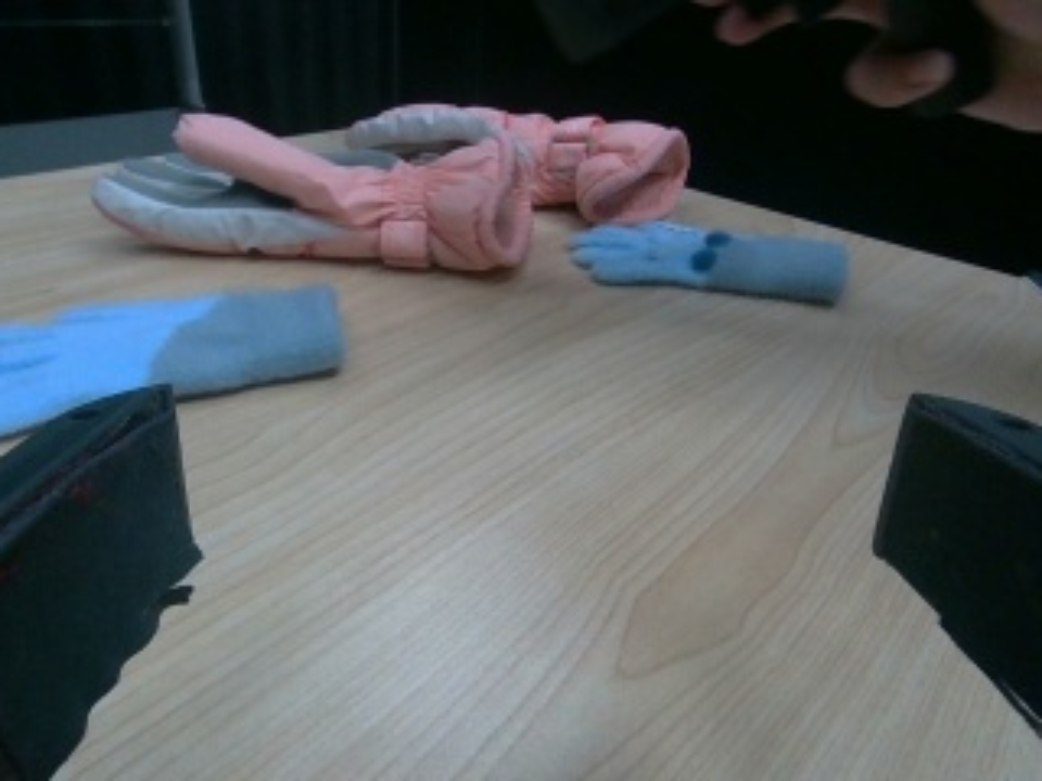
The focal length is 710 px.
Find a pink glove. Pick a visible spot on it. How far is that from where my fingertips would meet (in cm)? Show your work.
Where the fingertips would meet: at (525, 438), depth ≈ 11.4 cm
Pink glove: at (437, 213), depth ≈ 31.7 cm
Forward = object depth - fingertip depth = 31.7 - 11.4 = 20.3 cm
Right of the fingertips ≈ -2.2 cm
Down from the fingertips ≈ -8.7 cm
Total distance = √(forward² + right² + down²) = √(20.3² + (-2.2)² + (-8.7)²) = 22.2 cm
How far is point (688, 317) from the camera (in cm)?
31.6
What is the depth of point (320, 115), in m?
1.11
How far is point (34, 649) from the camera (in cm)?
6.4
